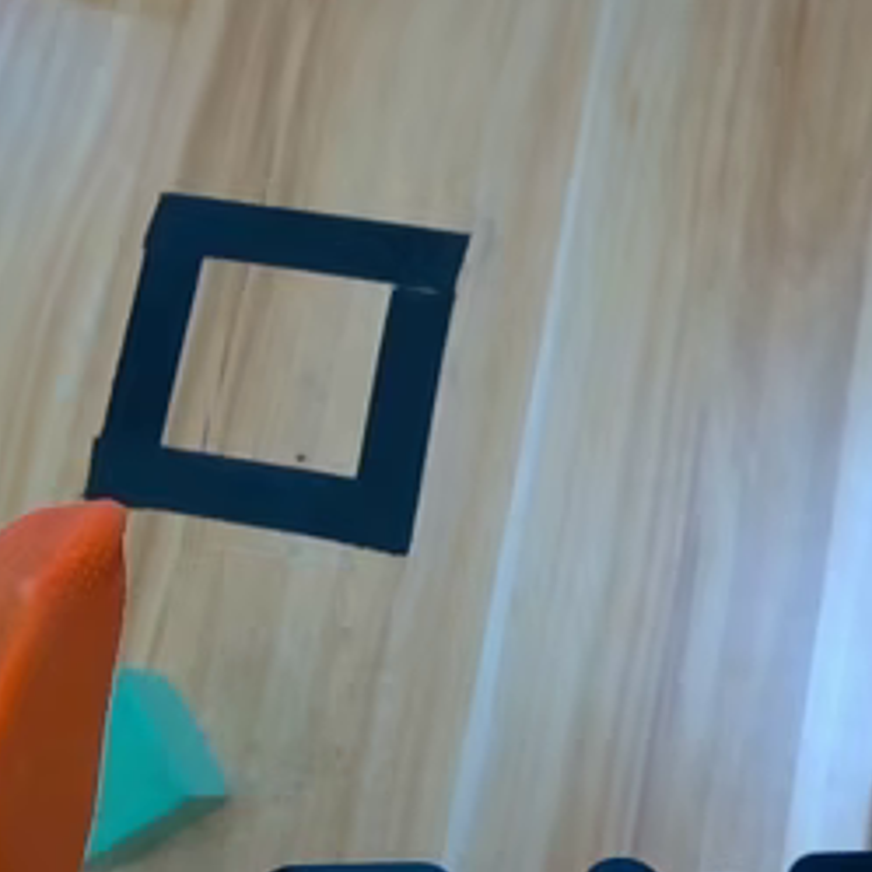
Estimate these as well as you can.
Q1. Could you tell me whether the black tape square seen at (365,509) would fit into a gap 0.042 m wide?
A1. No

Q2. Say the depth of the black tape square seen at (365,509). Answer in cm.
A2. 41.1 cm

